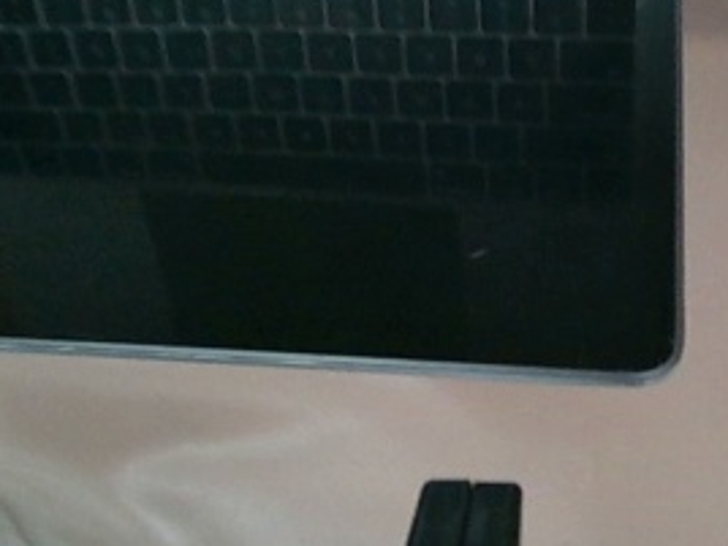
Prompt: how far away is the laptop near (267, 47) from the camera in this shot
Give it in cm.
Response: It's roughly 30.4 centimetres from the lens.

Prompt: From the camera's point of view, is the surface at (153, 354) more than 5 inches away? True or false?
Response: true

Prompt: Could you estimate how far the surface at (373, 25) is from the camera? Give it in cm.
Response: Depth: 30.6 centimetres.

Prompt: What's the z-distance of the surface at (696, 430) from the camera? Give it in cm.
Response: Depth: 54.6 centimetres.

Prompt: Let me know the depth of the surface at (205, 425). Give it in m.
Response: It's roughly 0.628 metres from the lens.

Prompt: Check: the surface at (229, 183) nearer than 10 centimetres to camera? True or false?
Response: false

